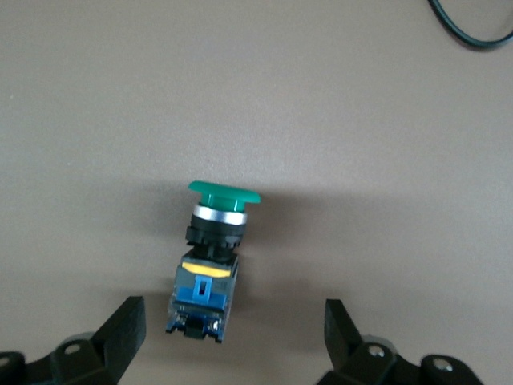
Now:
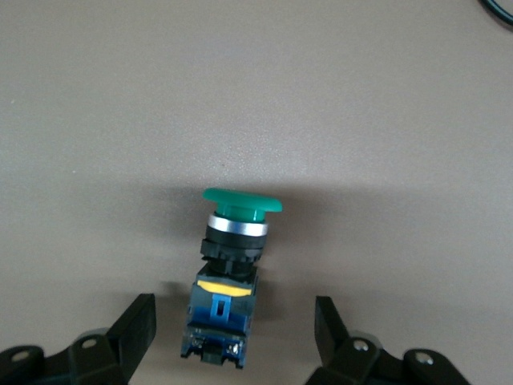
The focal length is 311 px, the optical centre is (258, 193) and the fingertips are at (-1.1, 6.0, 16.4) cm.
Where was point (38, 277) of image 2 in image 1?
[34, 267]
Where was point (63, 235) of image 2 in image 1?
[58, 223]
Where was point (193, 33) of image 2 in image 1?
[183, 39]
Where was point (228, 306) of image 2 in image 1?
[209, 286]
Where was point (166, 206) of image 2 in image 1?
[155, 197]
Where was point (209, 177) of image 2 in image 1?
[195, 171]
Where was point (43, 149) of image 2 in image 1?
[40, 142]
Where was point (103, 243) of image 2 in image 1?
[96, 231]
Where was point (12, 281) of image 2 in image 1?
[9, 271]
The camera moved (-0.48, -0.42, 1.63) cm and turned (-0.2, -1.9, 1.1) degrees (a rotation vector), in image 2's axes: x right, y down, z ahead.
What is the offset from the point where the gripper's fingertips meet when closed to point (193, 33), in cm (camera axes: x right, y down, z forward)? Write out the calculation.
Same point in image 1: (183, 39)
Lens distortion: small
Without the rotation = (183, 39) rotated by (0.2, 1.9, -1.1) degrees = (191, 40)
Disparity in y = 40 - 33 = 7 px, too small to triangulate
Depth ≈ 17.0 cm
Right of the camera ≈ -3.6 cm
Down from the camera ≈ -8.9 cm
From the fingertips = (right, down, depth) - fingertips = (-3.6, -8.9, 17.0) - (-1.1, 6.0, 16.4) = (-2.5, -14.9, 0.6) cm
Between the fingers? no
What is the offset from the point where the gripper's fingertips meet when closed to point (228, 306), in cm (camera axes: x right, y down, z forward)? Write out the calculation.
Same point in image 1: (209, 286)
Lens distortion: small
Without the rotation = (209, 286) rotated by (0.2, 1.9, -1.1) degrees = (221, 285)
Disparity in y = 285 - 306 = -21 px
Pixels from centre = 285 - 193 = 92 px
Depth = (focal length · move down - pixels from centre · move ahead) / disparity = (311 · (-0.42) - 92 · 1.63) / (-21) = (-130.62 - 149.96) / (-21) = -280.58 / (-21) = 13.4 cm
Right of the camera = (x - centre x) · depth / focal length = (228 - 258) · 13.4 / 311 = -1.3 cm
Down from the camera = (y - centre y) · depth / focal length = (306 - 193) · 13.4 / 311 = 4.9 cm
From the fingertips = (right, down, depth) - fingertips = (-1.3, 4.9, 13.4) - (-1.1, 6.0, 16.4) = (-0.2, -1.1, -3.0) cm
Between the fingers? maybe
